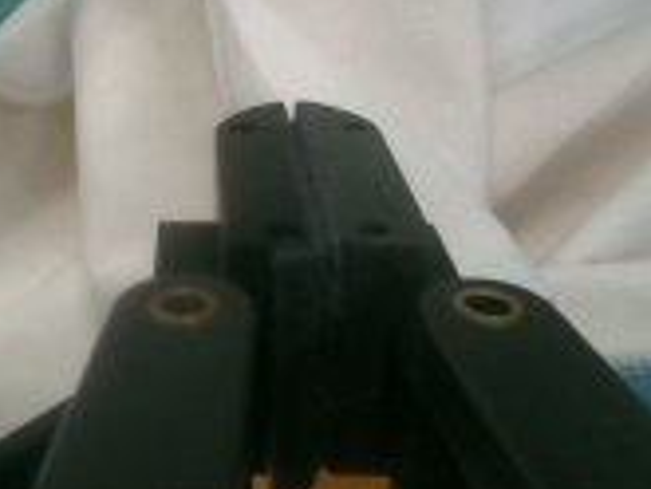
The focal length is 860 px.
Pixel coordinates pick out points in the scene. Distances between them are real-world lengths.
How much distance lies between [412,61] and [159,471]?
134 mm

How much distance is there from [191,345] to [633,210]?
0.133 meters

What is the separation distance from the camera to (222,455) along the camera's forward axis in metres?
0.063

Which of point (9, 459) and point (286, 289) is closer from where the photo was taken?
point (9, 459)

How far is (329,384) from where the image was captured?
0.296 ft

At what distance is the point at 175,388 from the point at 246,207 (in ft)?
0.098

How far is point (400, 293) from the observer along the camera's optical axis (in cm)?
8.9

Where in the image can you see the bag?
(621, 45)

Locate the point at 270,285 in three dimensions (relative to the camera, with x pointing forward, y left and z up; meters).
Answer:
(0.088, 0.006, -0.004)

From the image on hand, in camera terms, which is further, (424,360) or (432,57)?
(432,57)

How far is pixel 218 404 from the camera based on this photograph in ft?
0.224

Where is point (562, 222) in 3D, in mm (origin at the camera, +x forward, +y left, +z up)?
(184, -48, 4)

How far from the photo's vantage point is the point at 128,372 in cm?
7.1

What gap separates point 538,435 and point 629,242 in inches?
5.00

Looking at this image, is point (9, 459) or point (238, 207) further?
point (238, 207)

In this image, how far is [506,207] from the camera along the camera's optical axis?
0.591 feet

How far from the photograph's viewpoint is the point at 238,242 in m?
0.088

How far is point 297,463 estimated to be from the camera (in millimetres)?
90
